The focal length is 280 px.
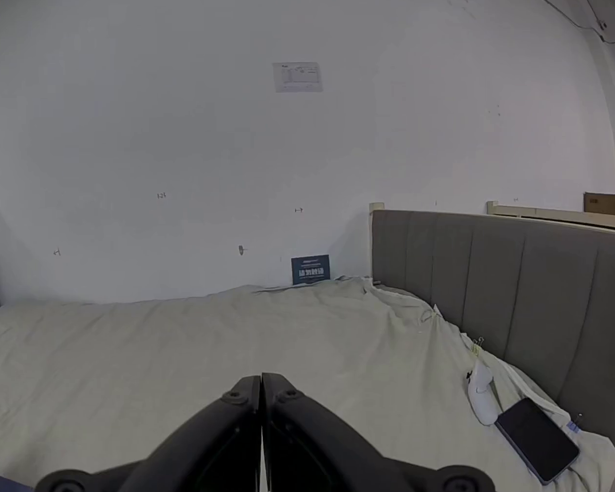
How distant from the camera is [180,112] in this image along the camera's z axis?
1065 millimetres

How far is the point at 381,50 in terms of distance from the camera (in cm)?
121.1

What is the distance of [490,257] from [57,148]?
1.751 m

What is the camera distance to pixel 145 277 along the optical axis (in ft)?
3.675

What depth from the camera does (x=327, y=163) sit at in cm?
123.2

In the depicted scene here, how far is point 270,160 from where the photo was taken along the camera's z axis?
1.178 meters

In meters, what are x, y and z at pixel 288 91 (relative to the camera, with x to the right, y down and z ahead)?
(-0.067, -0.711, 1.151)

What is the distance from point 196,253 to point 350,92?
1.049 metres

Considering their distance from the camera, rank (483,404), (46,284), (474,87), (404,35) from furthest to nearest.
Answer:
(474,87)
(404,35)
(46,284)
(483,404)

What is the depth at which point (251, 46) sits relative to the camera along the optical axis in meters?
1.084

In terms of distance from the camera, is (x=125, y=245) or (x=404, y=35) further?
(x=404, y=35)

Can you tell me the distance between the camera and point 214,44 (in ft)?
3.425

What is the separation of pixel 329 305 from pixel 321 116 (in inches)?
33.34

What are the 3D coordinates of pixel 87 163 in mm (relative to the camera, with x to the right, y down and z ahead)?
(-1024, -410, 992)

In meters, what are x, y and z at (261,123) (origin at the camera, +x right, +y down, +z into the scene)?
(-0.190, -0.548, 1.148)

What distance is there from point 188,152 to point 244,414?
4.043 feet

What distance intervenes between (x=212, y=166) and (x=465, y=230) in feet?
3.278

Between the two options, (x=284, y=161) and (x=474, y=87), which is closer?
(x=284, y=161)

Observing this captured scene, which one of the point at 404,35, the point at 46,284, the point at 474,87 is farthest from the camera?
the point at 474,87

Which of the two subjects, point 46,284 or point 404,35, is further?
point 404,35

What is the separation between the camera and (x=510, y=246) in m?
0.462

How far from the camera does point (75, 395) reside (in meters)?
0.387

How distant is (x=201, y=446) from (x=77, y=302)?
4.949ft
